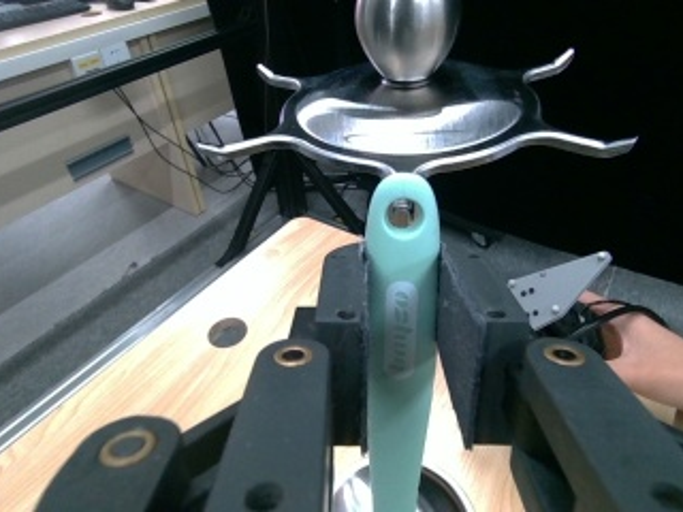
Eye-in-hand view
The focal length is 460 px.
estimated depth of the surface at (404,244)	0.10m
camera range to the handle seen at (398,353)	0.11m
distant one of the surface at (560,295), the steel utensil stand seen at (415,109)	the surface at (560,295)
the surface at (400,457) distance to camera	0.14m
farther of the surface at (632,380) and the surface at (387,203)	the surface at (632,380)
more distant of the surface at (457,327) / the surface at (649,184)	the surface at (649,184)
